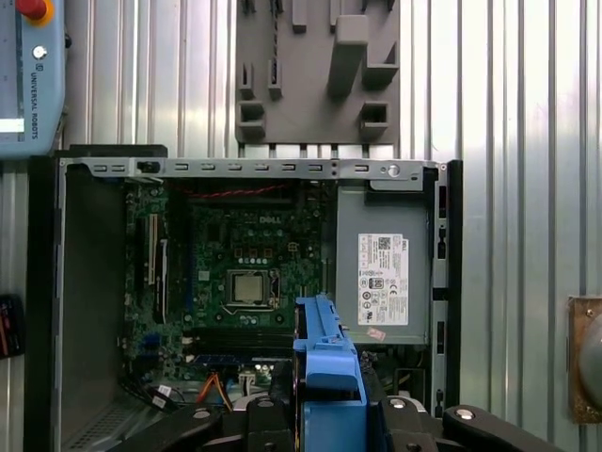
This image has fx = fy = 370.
Operator: Before I do anything, I need to know how wide the motherboard at <220, 261> is.
Robot: 24.7 centimetres
Operator: Need depth of the motherboard at <220, 261> from the camera.
Robot: 45.8 centimetres
